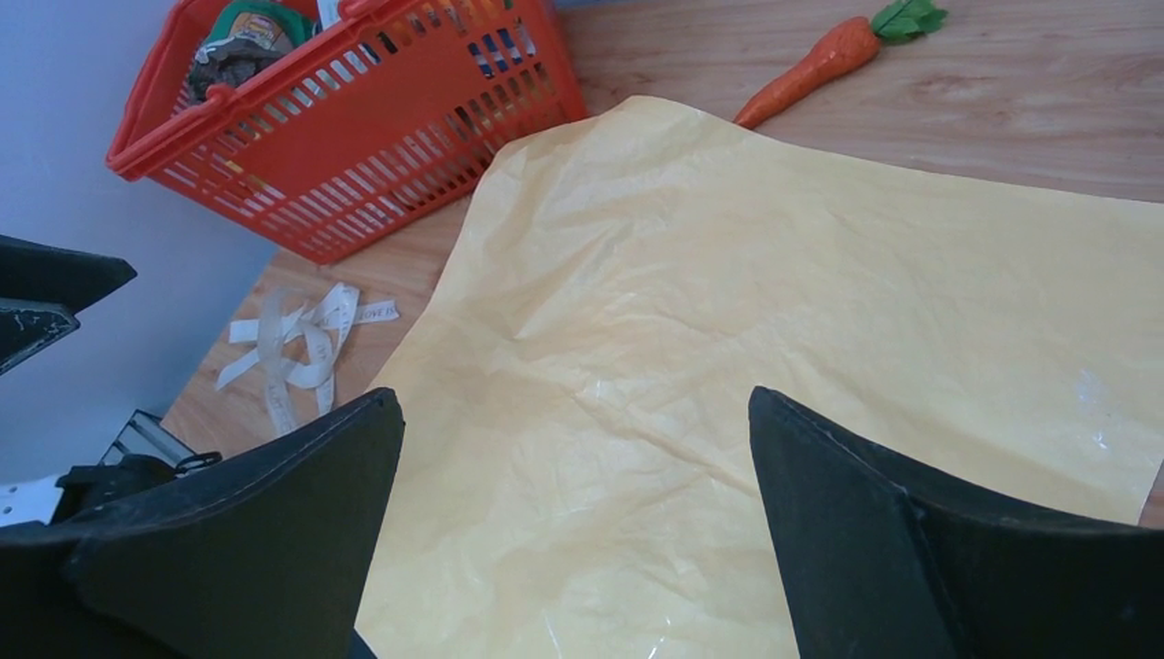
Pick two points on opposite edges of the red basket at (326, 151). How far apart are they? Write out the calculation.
Actual span ≈ 40.5 cm
Edges: (117, 131), (533, 131)
Apparent span = 533 - 117 = 416 px
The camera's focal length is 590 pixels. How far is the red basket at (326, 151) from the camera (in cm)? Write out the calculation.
Distance from the camera = focal length × actual span / apparent span = 590 × 40.5 / 416 = 57.4 cm
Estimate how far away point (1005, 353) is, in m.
0.363
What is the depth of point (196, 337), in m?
0.792
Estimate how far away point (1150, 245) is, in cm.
35.5
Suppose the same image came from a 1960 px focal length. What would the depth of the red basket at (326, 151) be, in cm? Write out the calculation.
Distance from the camera = focal length × actual span / apparent span = 1960 × 40.5 / 416 = 190.8 cm
